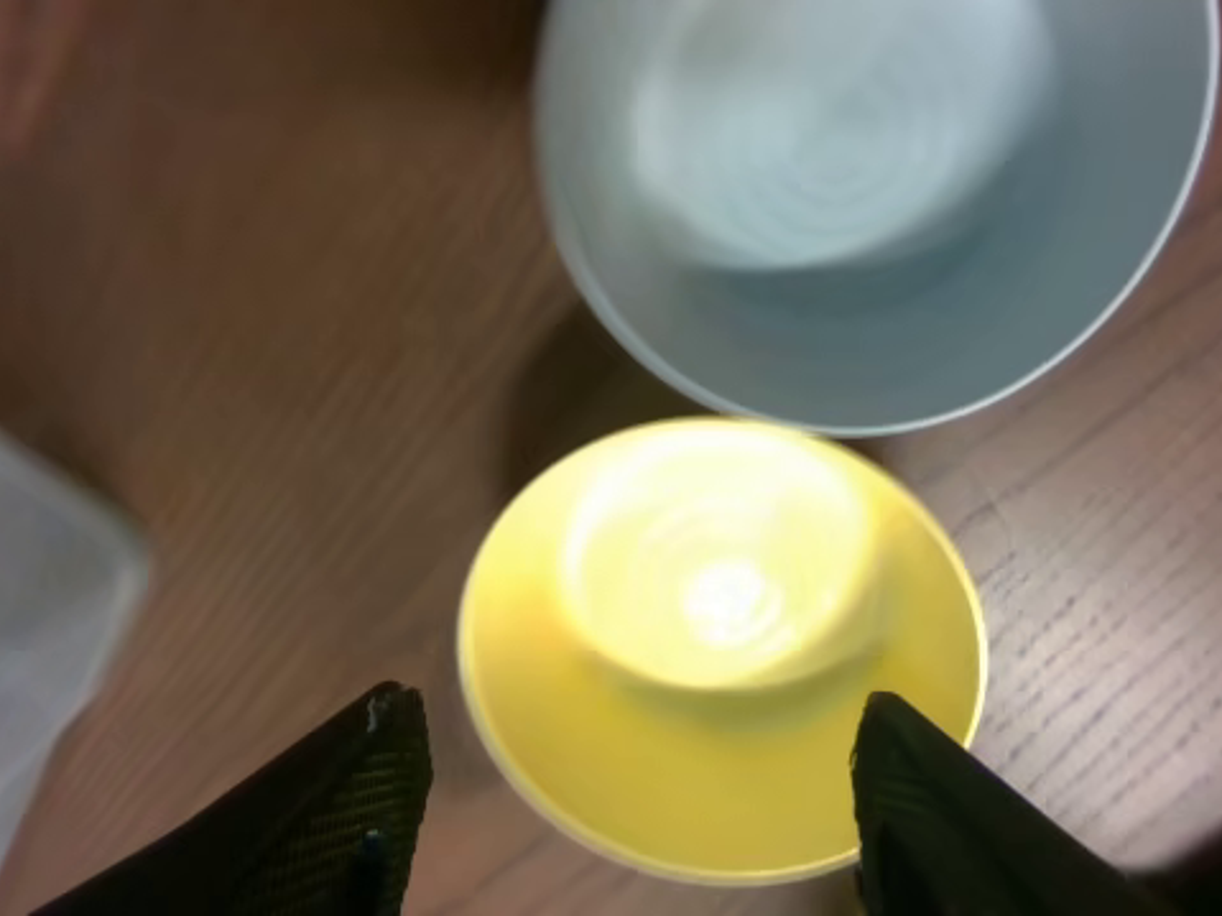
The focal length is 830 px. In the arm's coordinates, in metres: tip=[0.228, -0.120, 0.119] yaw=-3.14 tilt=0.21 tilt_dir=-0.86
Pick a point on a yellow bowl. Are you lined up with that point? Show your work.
Yellow bowl: at (669, 751)
Where the gripper would land: (700, 453)
Gap right in the image: about -0.005 m
Gap up in the image: about -0.083 m
Image right, in the arm's axes = (cos(yaw), sin(yaw)) = (cos(-3.14), sin(-3.14)) = (-1.000, -0.002)
Image up, in the arm's axes = (-sin(yaw), cos(yaw)) = (0.002, -1.000)
Move = gap right * image right + gap up * image up = -0.005 * (-1.000, -0.002) + (-0.083) * (0.002, -1.000) = (0.005, 0.083) m
New position = tip + move = (0.228, -0.120) + (0.005, 0.083) = (0.233, -0.037) m
Distance to move = sqrt(0.005^2 + 0.083^2) = 0.083 m
Lined up (within 0.02 m)? 0.083 >= 0.02, so no
